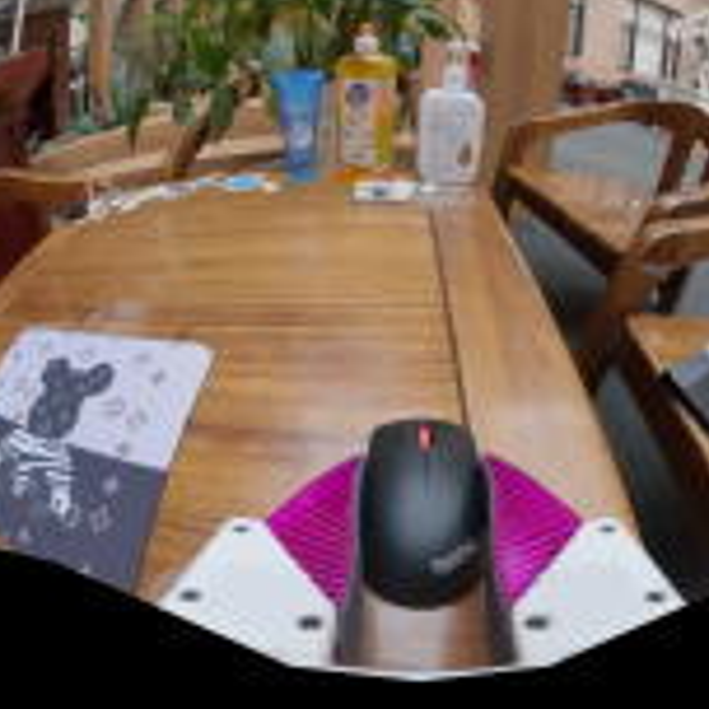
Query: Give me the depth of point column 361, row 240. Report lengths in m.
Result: 0.401 m
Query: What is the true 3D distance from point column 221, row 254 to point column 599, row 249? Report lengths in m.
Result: 0.745 m
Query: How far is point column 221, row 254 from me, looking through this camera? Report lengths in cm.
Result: 39.6 cm
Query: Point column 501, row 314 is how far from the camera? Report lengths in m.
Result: 0.300 m
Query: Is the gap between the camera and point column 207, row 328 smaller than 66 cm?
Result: yes
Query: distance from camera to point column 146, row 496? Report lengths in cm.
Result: 19.7 cm
